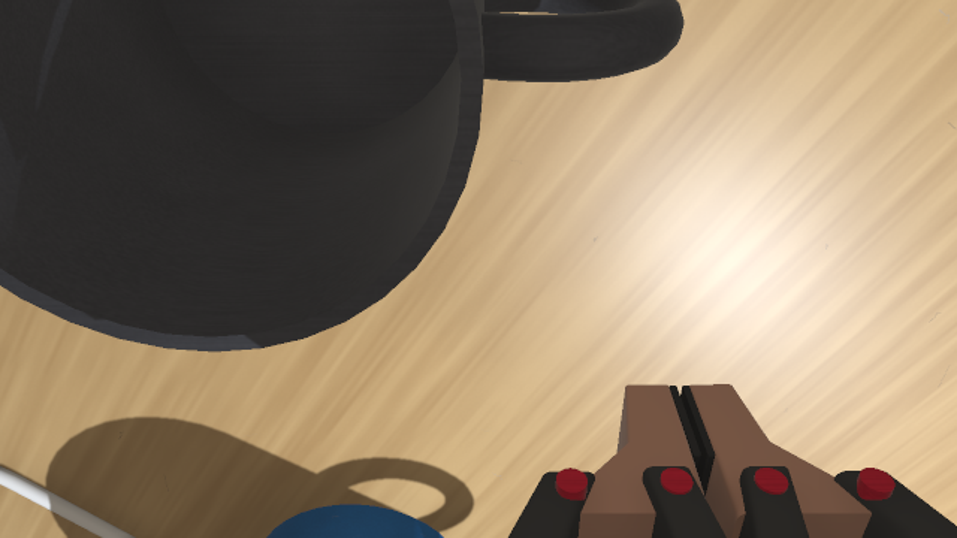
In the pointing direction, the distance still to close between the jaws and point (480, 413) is 9.8 cm.
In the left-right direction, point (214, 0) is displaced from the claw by 10.6 cm left.
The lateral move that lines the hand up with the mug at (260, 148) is 9.3 cm left.
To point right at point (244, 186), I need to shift 9.1 cm left and 2.3 cm up.
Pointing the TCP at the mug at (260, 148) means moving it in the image up.
